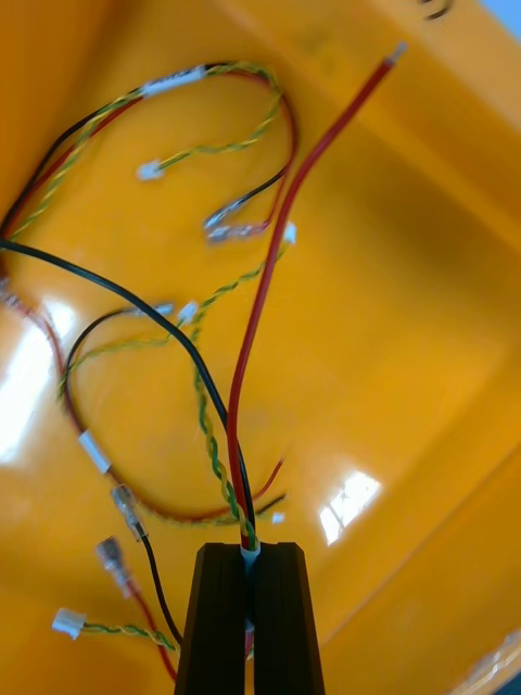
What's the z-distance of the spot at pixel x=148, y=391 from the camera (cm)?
20.4 cm.
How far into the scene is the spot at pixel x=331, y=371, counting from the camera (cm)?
20.6 cm.
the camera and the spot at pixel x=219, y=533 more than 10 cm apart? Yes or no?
Yes.
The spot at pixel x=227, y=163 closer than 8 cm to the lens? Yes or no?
No.
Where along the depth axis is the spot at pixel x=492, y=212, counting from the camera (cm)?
17.7 cm.
